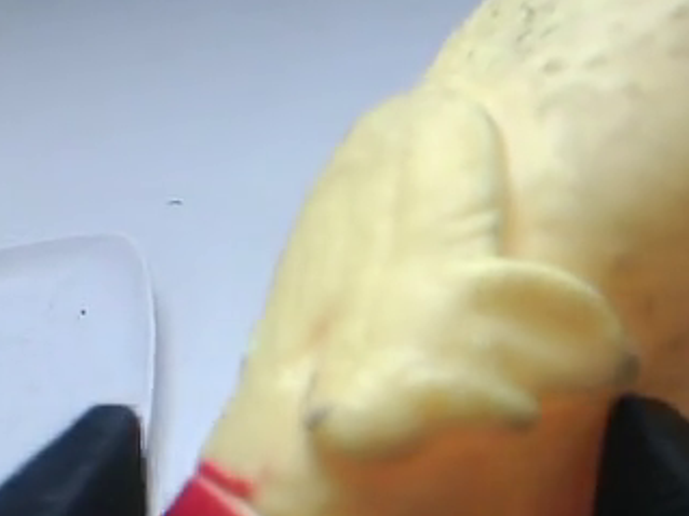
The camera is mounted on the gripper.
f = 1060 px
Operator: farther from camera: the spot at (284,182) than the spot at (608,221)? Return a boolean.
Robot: true
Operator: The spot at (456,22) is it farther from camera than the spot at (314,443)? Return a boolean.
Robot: true
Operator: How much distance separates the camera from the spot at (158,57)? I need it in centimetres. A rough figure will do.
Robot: That's 70cm.
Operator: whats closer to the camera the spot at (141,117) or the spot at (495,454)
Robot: Looks like the spot at (495,454).
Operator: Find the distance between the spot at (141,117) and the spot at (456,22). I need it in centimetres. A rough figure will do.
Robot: I'd say 21cm.
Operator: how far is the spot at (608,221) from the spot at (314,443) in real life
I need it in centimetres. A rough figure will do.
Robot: It comes to 4cm.
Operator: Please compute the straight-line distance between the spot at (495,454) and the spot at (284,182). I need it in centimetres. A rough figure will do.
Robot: Somewhere around 49cm.
